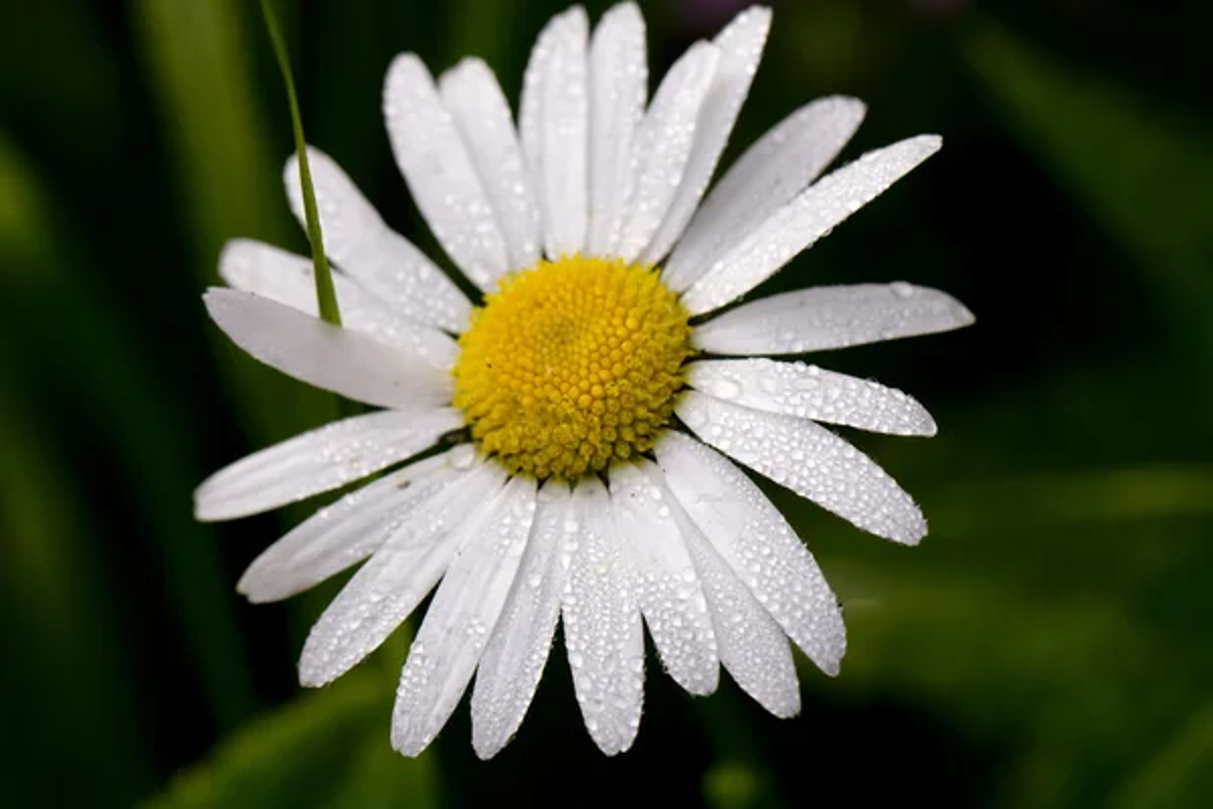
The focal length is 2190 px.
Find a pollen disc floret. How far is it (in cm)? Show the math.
Location: (573, 367)
Endpoints: (472, 433), (676, 296)
Apparent span = sqrt((676 - 472)^2 + (433 - 296)^2) = 246 px
Actual span ≈ 1.6 cm
Distance = focal length * actual span / apparent span = 2190 * 1.6 / 246 = 14.2 cm
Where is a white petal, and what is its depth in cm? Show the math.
Location: (831, 320)
Endpoints: (692, 336), (963, 306)
Apparent span = sqrt((963 - 692)^2 + (336 - 306)^2) = 273 px
Actual span ≈ 1.6 cm
Distance = focal length * actual span / apparent span = 2190 * 1.6 / 273 = 12.8 cm
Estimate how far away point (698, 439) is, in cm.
13.5
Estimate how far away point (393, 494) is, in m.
0.137
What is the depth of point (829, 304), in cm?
13.2
